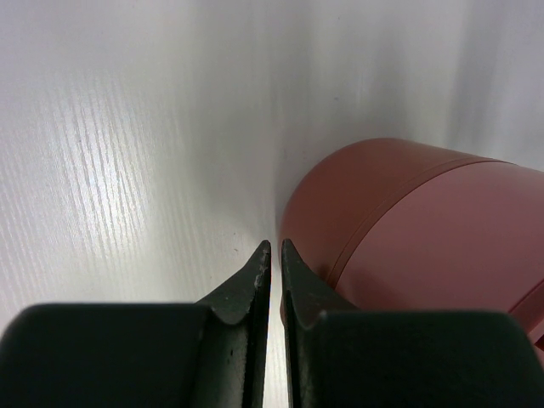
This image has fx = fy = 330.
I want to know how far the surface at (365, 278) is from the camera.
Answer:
around 12.0 centimetres
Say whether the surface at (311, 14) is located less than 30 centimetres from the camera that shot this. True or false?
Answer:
true
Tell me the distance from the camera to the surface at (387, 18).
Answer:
around 21.1 centimetres
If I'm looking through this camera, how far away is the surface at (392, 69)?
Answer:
around 22.4 centimetres
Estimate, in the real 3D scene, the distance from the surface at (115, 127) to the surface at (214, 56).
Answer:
around 6.9 centimetres
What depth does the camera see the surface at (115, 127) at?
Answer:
around 18.5 centimetres
